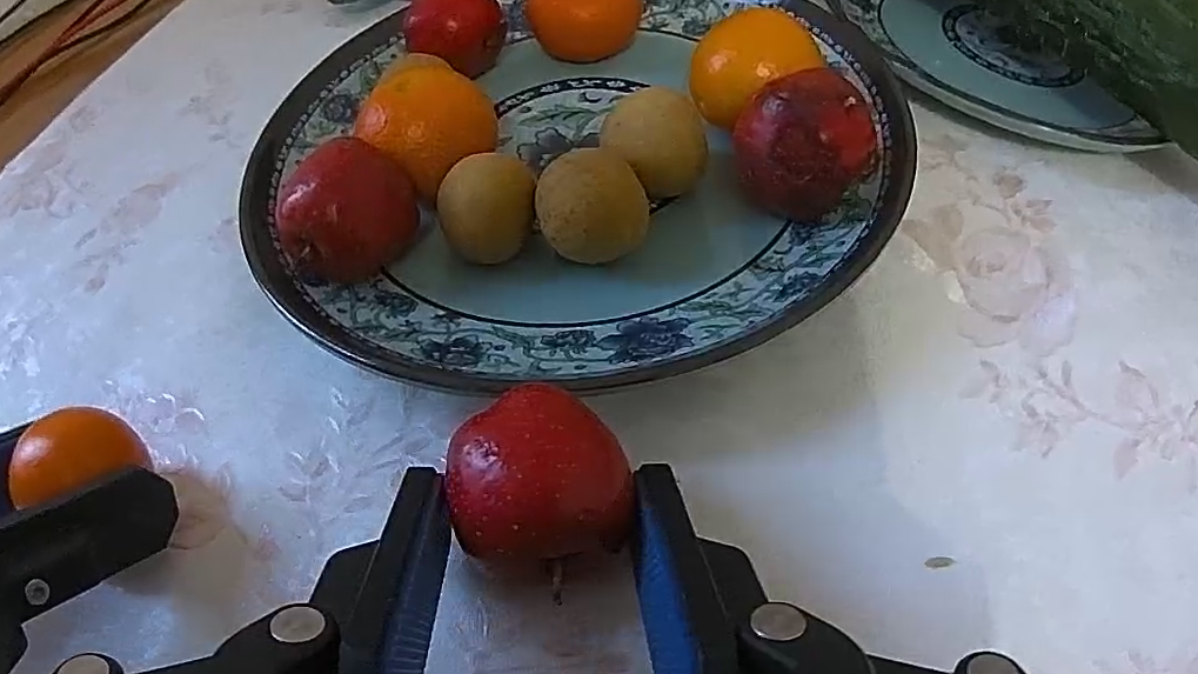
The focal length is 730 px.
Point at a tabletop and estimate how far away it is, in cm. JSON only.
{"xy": [1012, 453], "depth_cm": 12.0}
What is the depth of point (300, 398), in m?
0.157
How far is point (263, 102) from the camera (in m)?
0.244
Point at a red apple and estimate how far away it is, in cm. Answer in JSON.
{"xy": [539, 473], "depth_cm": 10.6}
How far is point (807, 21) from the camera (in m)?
0.197
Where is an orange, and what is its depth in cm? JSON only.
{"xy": [74, 447], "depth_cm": 12.3}
